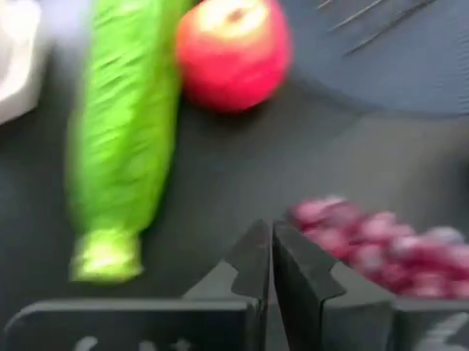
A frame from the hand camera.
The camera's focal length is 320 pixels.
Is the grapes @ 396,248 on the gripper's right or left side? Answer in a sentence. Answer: To bring the tool in line with the grapes @ 396,248, nudge it right.
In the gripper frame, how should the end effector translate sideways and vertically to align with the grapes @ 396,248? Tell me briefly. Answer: Shift 0.080 m to the right and 0.046 m down.
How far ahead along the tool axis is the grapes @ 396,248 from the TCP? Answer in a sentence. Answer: For the fingertips to be even with the grapes @ 396,248, the arm must advance 0.063 m.
